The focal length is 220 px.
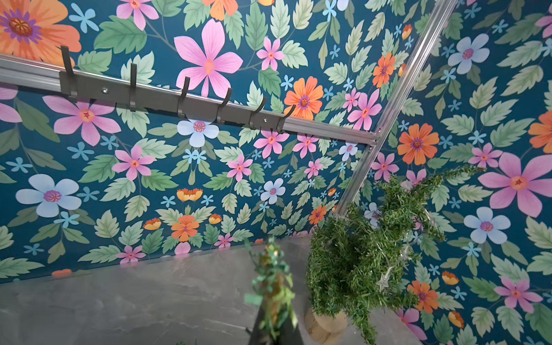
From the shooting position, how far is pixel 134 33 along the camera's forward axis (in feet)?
1.24

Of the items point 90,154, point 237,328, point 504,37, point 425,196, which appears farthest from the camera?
point 504,37

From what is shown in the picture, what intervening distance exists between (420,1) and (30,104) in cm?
86.4

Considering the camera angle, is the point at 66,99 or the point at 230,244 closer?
the point at 66,99

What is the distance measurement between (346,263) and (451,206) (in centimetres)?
40.7

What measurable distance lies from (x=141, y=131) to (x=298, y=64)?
36.3cm

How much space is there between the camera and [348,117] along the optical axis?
2.267 ft

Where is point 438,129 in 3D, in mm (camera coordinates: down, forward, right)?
(-117, 656, 479)

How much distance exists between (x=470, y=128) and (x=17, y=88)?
36.86 inches

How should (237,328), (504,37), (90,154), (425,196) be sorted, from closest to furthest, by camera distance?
(425,196)
(90,154)
(237,328)
(504,37)

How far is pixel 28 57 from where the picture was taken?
0.34m

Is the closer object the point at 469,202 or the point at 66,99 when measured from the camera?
the point at 66,99

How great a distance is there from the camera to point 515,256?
0.52 meters

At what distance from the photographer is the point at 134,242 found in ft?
1.80

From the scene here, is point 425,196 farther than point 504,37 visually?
No

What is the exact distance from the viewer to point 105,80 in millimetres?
363

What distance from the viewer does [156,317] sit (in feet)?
1.53

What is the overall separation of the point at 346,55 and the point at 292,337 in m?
0.63

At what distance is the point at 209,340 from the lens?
46.0cm

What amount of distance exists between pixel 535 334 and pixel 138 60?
990 millimetres

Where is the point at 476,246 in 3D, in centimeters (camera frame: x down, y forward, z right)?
(18.6, 57.9, 53.6)

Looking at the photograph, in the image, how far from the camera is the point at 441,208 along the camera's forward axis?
0.65 m

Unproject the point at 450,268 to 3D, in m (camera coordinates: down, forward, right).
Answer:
(0.262, 0.627, 0.508)
